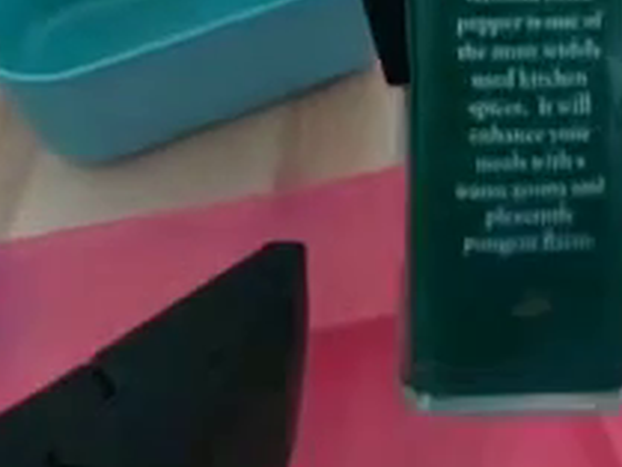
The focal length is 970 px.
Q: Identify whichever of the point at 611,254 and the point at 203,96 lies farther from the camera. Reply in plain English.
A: The point at 203,96, by depth.
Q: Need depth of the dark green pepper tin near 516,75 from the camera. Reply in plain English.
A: Roughly 117 mm from the viewpoint.
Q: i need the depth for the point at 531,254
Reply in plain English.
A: Its depth is about 124 mm.
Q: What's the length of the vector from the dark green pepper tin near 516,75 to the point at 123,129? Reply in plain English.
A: About 242 mm apart.
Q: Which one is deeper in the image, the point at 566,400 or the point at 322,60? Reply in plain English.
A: The point at 322,60, I'd say.
